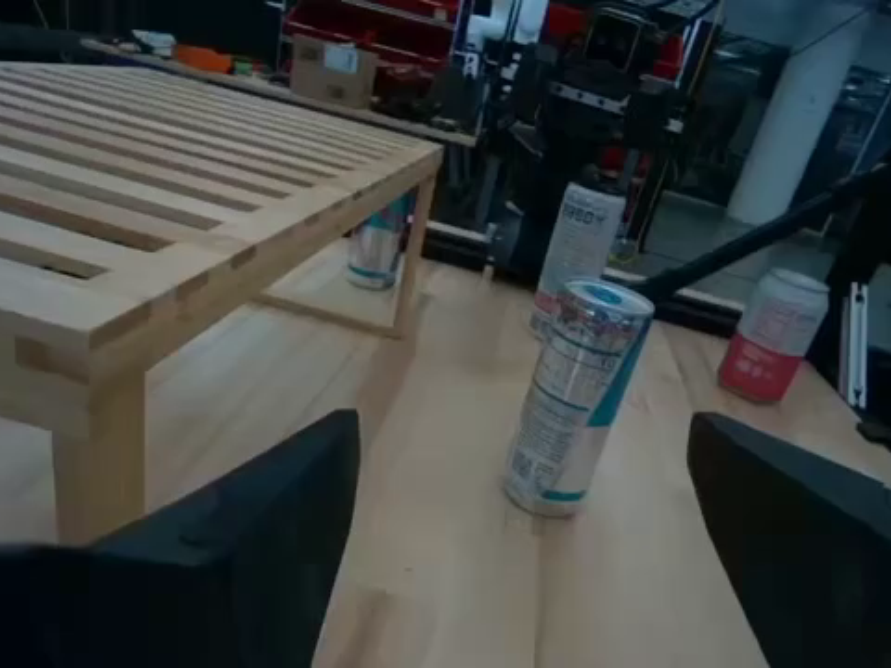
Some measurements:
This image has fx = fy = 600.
What is the fingertip distance to the can near x=600, y=323? Roughly is fine. approx 8 inches
